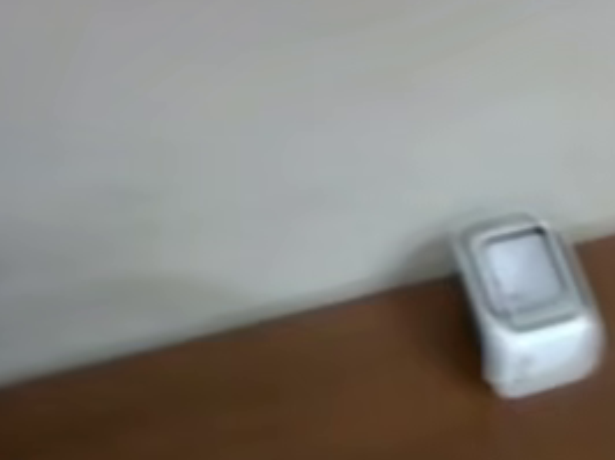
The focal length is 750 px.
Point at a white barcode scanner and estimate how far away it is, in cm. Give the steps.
Position in the image: (537, 320)
Opposite edges: (510, 217), (553, 387)
Span in the image = √((553 - 510)² + (387 - 217)²) = 175 px
Real span ≈ 14.7 cm
Depth = focal length × real span / span in the image = 750 × 14.7 / 175 = 63.0 cm
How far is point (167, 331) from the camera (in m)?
0.66
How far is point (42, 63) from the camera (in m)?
0.44
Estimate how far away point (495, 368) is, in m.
0.61
